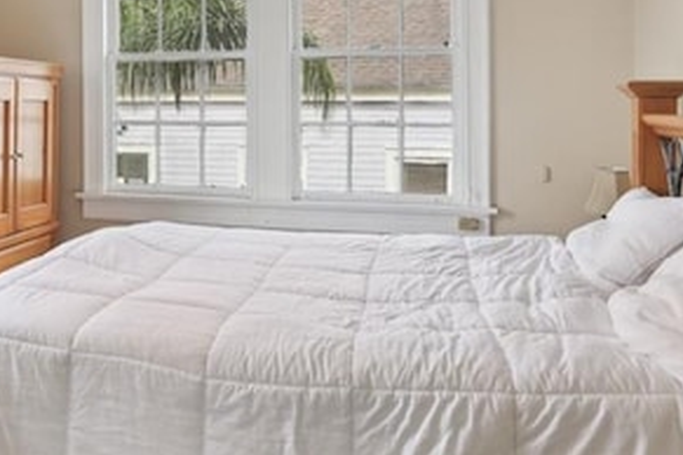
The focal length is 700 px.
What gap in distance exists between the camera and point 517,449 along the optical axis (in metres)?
1.52

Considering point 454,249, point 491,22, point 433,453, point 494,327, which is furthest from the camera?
point 491,22

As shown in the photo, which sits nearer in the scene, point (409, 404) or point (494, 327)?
point (409, 404)

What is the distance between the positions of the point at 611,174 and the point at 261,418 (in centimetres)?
239

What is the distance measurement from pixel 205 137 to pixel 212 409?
8.46 feet

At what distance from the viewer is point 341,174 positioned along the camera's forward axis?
3.88 meters

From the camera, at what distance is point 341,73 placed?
12.4 ft

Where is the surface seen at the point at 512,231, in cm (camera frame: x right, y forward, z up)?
(84, 381, 1)

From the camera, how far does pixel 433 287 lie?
2192mm

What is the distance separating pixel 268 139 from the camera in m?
3.84

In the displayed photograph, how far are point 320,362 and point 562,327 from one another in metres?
0.61

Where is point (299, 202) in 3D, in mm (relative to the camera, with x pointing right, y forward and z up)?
(-245, 3874, 145)

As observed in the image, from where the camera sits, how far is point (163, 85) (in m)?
3.91

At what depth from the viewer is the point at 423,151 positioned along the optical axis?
12.6 ft

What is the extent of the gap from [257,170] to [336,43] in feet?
2.72

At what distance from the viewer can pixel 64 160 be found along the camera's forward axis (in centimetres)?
397

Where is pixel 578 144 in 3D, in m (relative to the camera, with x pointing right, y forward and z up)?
(1.15, 3.71, 0.44)

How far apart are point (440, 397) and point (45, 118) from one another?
9.61ft

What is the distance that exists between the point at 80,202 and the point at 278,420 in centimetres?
286

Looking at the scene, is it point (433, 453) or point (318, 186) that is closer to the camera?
point (433, 453)

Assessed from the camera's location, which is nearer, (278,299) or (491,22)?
(278,299)

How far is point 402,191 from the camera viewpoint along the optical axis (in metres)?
3.87

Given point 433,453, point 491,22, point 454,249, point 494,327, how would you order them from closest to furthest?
1. point 433,453
2. point 494,327
3. point 454,249
4. point 491,22
